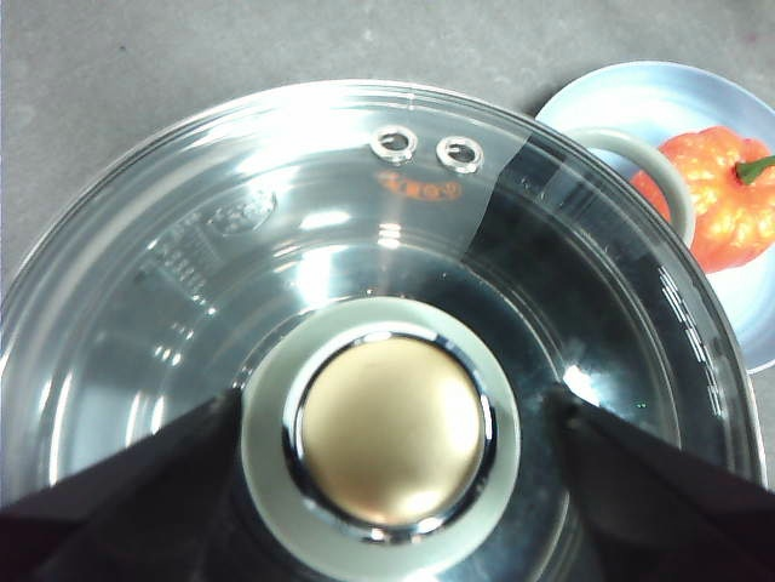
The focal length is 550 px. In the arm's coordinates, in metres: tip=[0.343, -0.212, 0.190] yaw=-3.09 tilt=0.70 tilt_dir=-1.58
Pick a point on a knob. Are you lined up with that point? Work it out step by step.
Knob: at (395, 434)
Going straight down, the gripper lands at: (396, 402)
Gap right in the image ≈ -0.001 m
Gap up in the image ≈ -0.009 m
Image right, in the arm's axes = (cos(yaw), sin(yaw)) = (cos(-3.09), sin(-3.09)) = (-0.999, -0.052)
Image up, in the arm's axes = (-sin(yaw), cos(yaw)) = (0.052, -0.999)
Move = gap right × image right + gap up × image up = -0.001 × (-0.999, -0.052) + (-0.009) × (0.052, -0.999) = (0.001, 0.009) m
Goal = tip + move = (0.343, -0.212) + (0.001, 0.009) = (0.344, -0.203) m
Distance to move = √(0.001² + 0.009²) = 0.009 m
Lined up (within 0.02 m)? 0.009 < 0.02, so yes
